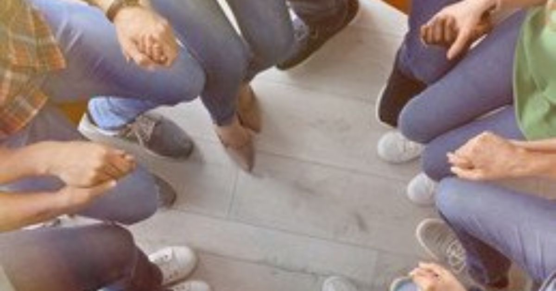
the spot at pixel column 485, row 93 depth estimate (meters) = 2.42
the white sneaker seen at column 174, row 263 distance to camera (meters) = 2.82
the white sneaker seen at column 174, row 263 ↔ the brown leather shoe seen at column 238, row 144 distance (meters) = 0.34
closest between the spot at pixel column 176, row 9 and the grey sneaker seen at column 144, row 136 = spot at pixel column 176, row 9
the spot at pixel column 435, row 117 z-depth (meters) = 2.48
